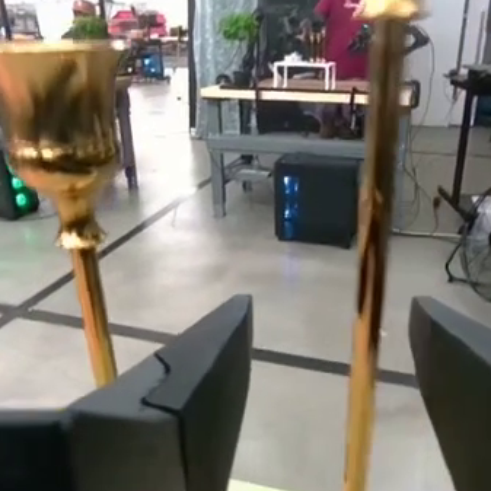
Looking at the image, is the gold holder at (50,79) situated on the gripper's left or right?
Left, judging by the image.
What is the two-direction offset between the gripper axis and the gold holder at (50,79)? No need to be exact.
Move 60mm left and 52mm up.
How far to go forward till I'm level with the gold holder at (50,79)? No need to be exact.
Looks like 6mm.
